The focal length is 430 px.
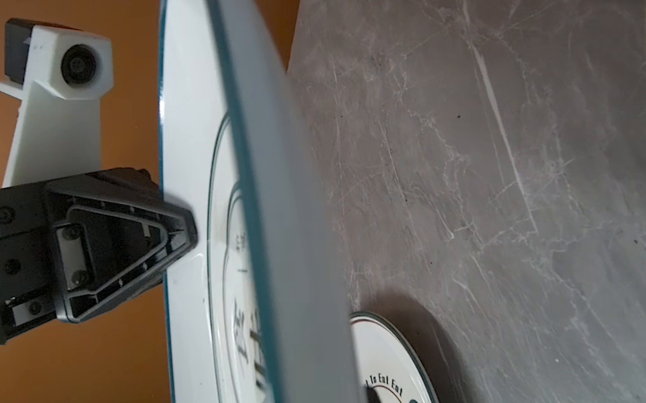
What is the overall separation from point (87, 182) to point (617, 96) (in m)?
0.267

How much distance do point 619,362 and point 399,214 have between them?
19.1cm

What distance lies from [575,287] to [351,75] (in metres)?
0.314

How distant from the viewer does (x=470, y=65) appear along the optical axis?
1.001 ft

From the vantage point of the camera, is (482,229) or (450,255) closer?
(482,229)

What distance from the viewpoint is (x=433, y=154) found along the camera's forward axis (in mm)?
339

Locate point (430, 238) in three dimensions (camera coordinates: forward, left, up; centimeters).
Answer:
(33.7, -8.3, -2.5)

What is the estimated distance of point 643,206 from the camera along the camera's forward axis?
20.2 cm

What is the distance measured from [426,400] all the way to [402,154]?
0.593 feet

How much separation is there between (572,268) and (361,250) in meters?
0.221

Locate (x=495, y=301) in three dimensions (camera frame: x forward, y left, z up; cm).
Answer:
(27.9, -10.9, -5.9)

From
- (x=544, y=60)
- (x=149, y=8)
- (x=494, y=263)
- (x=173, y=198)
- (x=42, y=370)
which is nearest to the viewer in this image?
(x=173, y=198)

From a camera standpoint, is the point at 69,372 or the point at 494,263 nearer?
the point at 494,263

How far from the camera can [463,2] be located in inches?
12.43

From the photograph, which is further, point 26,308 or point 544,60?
point 544,60

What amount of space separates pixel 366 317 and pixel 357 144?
0.168 metres

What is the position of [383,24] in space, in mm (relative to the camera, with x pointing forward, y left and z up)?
(415, -60, 165)

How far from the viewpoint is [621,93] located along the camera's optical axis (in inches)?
8.33

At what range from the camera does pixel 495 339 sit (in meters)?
0.278

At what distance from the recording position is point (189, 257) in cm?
20.6

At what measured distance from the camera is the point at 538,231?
252 mm

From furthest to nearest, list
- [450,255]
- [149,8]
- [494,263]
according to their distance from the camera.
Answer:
[149,8] > [450,255] > [494,263]

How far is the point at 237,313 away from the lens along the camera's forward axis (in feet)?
0.581
